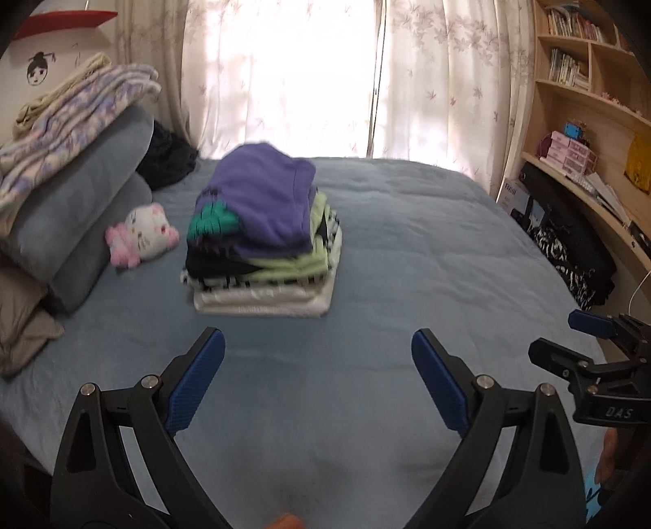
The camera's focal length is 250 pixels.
Operator: Depth of point column 316, row 290 from the viewer? Round it. Answer in a sentence.
Robot: Point column 316, row 290 sits about 58 centimeters away.
Operator: How much is the distance from point column 377, row 383 to the soft toy at column 143, row 236? Round it. Tell me briefly.
Robot: Just about 80 centimeters.
Operator: Could you check if the soft toy at column 143, row 236 is closer to the camera than 40 centimeters? Return a boolean.
Robot: False
Operator: hey which is further back, point column 399, row 103 or point column 490, row 248
Tell me briefly.
Robot: Farther: point column 399, row 103
Operator: Relative to the camera, is the bed at column 407, row 252 nearer than point column 304, row 186? Return a boolean.
Robot: False
